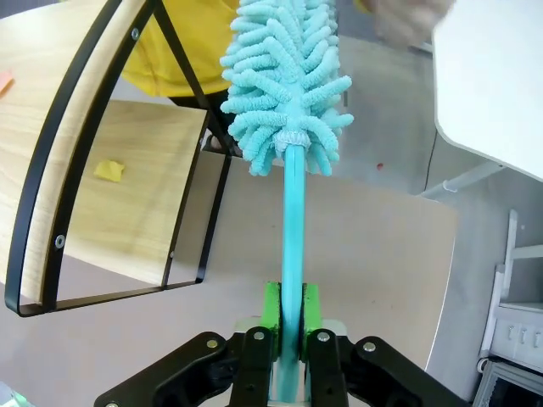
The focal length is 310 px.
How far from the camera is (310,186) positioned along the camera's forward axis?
1.525 ft

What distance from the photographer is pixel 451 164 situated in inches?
46.11

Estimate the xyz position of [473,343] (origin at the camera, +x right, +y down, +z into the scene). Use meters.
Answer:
(0.945, 0.594, 1.089)

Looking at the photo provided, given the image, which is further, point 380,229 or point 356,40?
point 356,40

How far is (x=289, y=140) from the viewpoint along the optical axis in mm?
137

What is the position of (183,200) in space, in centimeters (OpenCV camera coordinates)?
(-8.7, -1.3, 32.6)

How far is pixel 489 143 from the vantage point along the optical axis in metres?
0.433

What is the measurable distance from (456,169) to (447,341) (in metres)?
0.756

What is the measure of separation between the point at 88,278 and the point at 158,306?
0.516 feet

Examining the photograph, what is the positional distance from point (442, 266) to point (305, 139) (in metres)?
0.390

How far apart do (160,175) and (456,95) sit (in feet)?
1.630

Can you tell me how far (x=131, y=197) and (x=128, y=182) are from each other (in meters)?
0.018

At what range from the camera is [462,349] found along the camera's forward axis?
109.5 centimetres

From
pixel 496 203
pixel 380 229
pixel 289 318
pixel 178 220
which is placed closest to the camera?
pixel 289 318

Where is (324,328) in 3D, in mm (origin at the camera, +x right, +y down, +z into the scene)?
(23, 44, 111)

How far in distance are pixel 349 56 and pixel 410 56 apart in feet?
1.020

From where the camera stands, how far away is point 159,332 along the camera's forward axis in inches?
18.36

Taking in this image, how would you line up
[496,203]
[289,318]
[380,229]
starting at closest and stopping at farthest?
1. [289,318]
2. [380,229]
3. [496,203]

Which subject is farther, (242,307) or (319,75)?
(242,307)

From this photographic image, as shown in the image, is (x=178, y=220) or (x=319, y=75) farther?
(x=178, y=220)

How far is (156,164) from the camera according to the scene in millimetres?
331

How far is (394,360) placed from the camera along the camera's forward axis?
89mm

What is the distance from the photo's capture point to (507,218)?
1.143 metres
